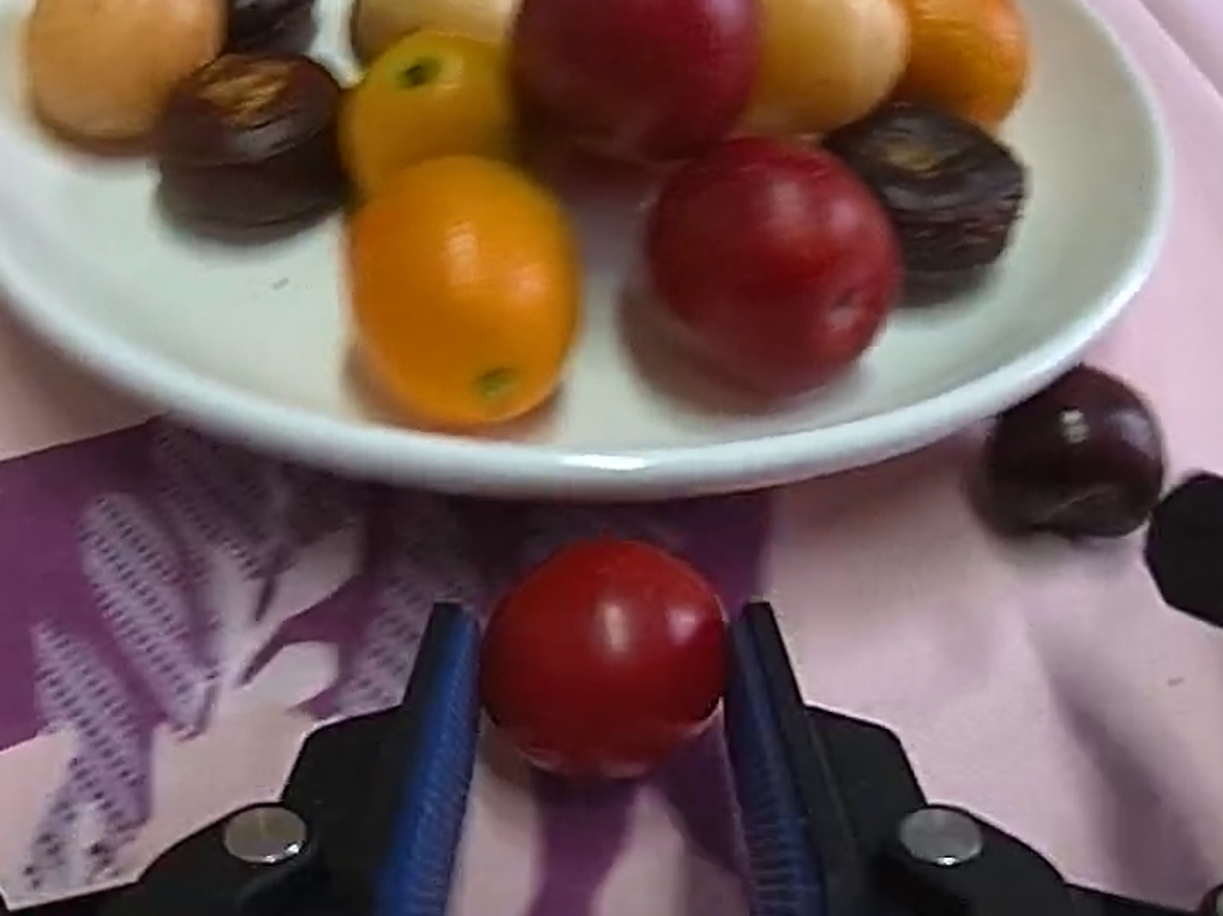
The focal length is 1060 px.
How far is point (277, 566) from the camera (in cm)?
15.3
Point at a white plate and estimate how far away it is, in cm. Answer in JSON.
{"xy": [227, 337], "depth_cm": 17.0}
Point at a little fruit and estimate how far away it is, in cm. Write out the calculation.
Position in the image: (769, 251)
Endpoints: (699, 158), (847, 366)
Span in the image = √((847 − 699)² + (366 − 158)²) = 255 px
Real span ≈ 3.8 cm
Distance from the camera = focal length × real span / span in the image = 1060 × 3.8 / 255 = 15.8 cm
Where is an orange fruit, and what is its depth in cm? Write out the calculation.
Position in the image: (463, 275)
Endpoints: (349, 291), (580, 291)
Span in the image = 580 − 349 = 231 px
Real span ≈ 3.3 cm
Distance from the camera = focal length × real span / span in the image = 1060 × 3.3 / 231 = 15.1 cm
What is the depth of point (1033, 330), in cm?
15.9
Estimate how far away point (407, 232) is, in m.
0.14
